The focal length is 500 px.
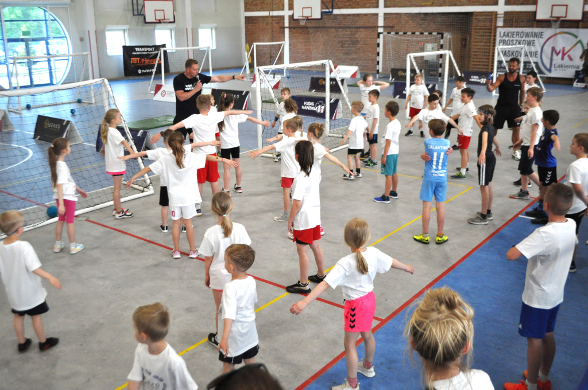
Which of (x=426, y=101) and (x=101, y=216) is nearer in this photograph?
(x=101, y=216)

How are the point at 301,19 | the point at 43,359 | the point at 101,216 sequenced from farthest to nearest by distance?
the point at 301,19 → the point at 101,216 → the point at 43,359

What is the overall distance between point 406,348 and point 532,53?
2462cm

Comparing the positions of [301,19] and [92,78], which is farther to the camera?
[301,19]

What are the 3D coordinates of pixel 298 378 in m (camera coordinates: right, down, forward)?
(0.04, 1.56, 4.24)

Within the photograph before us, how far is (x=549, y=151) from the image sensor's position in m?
6.99

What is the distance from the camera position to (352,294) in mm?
3881

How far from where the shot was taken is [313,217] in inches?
208

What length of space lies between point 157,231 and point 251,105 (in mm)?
11359

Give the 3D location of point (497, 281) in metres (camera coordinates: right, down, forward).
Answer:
(2.39, 1.02, 5.85)

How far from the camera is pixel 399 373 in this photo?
14.1 feet

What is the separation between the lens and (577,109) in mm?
16578

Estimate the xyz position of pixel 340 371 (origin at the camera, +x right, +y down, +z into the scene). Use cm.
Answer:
(41, 153, 432)

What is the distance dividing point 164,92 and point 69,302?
14.9m

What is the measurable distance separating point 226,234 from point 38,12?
25.1m

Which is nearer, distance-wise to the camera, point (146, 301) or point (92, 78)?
point (146, 301)

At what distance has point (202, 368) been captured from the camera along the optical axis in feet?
14.4

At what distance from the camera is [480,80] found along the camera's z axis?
20.6 m

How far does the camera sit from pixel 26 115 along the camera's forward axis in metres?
16.8

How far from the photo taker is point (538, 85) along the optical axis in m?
21.6

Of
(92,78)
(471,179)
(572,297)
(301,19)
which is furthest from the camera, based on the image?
(301,19)

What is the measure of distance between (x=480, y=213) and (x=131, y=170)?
7093 mm

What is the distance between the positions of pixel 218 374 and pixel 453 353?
272 cm
